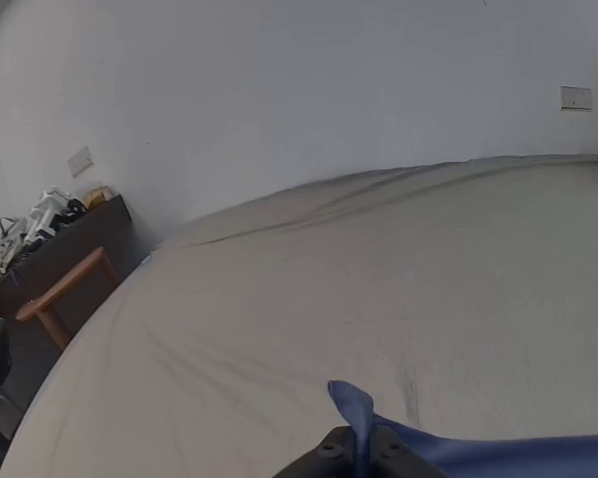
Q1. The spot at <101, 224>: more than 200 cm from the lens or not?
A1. no

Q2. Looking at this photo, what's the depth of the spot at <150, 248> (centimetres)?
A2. The camera is 140.9 cm from the spot at <150, 248>.

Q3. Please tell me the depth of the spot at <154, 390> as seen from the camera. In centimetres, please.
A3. The depth is 40.5 cm.

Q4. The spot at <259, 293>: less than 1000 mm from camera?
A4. yes

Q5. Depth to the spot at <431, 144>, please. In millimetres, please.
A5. Roughly 1022 mm from the viewpoint.

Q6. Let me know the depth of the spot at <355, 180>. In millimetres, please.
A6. About 1042 mm from the camera.

